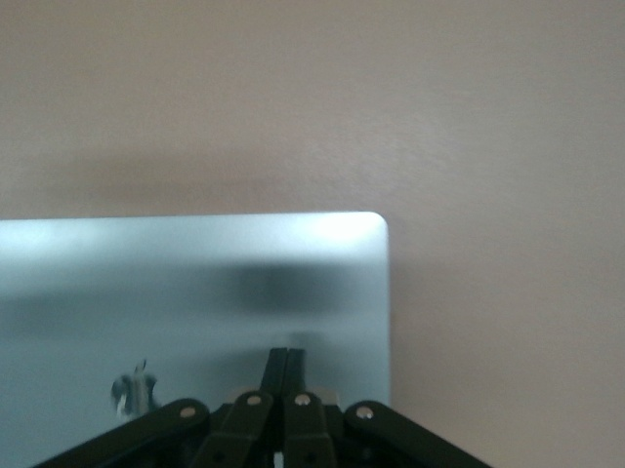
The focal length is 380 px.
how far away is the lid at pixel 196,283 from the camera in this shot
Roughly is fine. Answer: Roughly 0.22 m
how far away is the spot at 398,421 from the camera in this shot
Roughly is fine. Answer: Roughly 0.11 m
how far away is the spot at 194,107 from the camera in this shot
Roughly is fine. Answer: Roughly 0.23 m
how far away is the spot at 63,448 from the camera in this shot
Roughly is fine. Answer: Roughly 0.23 m
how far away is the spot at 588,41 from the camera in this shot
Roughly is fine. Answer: Roughly 0.22 m
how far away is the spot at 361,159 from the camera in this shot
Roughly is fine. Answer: Roughly 0.22 m
